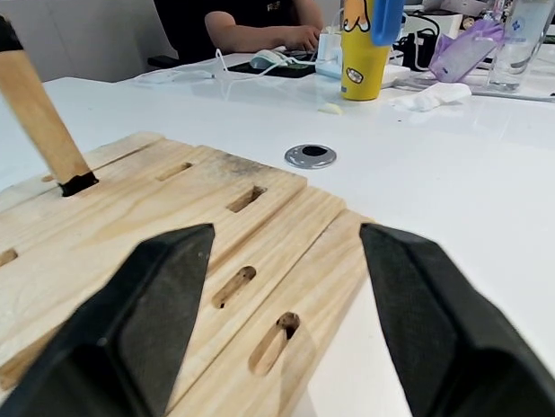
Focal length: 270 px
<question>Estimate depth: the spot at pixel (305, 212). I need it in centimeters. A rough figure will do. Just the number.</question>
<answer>19</answer>
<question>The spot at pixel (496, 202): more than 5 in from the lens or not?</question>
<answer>Yes.</answer>
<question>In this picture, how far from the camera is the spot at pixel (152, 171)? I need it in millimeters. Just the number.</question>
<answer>245</answer>
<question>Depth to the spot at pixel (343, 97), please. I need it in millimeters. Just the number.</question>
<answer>497</answer>
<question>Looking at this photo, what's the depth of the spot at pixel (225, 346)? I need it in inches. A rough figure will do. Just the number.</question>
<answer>5</answer>
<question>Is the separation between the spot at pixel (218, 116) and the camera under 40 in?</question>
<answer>Yes.</answer>
